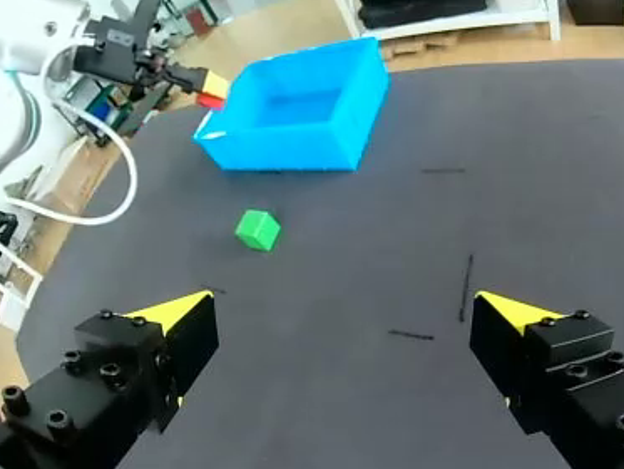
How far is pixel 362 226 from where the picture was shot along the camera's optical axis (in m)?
0.339

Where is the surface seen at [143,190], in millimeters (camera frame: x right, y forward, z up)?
(-313, 600, 70)

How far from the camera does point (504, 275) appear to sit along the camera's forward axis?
247 millimetres

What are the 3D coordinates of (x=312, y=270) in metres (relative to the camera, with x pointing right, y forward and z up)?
(0.000, 0.339, -0.035)

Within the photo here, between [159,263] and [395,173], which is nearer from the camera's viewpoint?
[395,173]

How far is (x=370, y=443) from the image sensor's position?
22.9cm

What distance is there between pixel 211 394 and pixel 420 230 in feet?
0.831

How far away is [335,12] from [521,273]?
2824 millimetres

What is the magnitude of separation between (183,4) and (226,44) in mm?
1357

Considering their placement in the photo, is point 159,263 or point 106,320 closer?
point 106,320

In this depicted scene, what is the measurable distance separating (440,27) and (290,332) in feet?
5.864

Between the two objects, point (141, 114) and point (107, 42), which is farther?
point (141, 114)

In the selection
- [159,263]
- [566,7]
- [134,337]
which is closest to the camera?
[134,337]

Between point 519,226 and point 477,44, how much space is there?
1.699 meters

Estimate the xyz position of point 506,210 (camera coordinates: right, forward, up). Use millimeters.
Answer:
(165, 272, 17)

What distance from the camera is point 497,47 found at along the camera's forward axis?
140.7 centimetres

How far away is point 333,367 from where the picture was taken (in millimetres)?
277

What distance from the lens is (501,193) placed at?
0.283 meters

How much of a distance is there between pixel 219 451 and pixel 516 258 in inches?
12.03

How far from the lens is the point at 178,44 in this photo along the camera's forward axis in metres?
4.003

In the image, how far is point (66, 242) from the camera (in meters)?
0.673

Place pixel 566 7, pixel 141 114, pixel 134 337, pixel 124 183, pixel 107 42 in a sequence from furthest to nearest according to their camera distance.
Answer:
pixel 141 114 > pixel 566 7 > pixel 124 183 > pixel 107 42 > pixel 134 337

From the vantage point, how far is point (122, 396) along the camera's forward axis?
6.2cm
